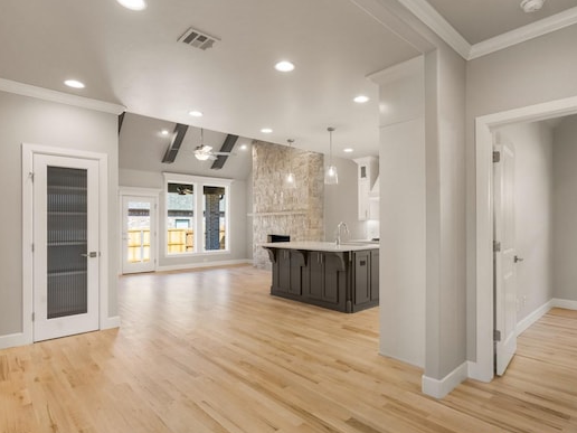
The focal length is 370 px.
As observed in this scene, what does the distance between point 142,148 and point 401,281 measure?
802cm

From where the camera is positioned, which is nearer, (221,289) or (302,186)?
(221,289)

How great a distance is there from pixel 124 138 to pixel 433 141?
26.9 feet

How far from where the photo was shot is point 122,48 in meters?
3.27

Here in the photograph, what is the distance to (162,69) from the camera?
3.66m

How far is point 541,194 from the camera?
4.92 m

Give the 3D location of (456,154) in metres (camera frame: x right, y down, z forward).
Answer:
(1.39, -0.51, 2.98)

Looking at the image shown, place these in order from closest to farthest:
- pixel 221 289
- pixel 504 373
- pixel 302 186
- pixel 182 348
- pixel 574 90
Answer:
pixel 574 90, pixel 504 373, pixel 182 348, pixel 221 289, pixel 302 186

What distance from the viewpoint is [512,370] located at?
10.4 ft

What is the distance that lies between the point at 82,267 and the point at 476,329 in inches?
171

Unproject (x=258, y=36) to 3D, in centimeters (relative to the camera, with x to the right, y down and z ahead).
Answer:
(-24, -146, 304)

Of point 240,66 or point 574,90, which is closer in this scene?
point 574,90

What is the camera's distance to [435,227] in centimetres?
279

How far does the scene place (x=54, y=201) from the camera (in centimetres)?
443

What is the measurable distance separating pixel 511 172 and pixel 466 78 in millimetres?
1028

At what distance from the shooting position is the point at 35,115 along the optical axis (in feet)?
14.1

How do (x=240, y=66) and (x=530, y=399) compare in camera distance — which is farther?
(x=240, y=66)

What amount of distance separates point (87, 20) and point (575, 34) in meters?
3.58

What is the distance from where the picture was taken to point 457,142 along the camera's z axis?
3.00 metres

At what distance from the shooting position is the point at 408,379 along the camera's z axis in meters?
3.06

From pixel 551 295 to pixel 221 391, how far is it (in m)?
4.99

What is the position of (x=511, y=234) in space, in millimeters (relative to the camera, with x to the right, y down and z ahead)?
(2122, 170, 3392)

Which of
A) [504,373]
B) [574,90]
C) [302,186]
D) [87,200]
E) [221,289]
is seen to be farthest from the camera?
[302,186]
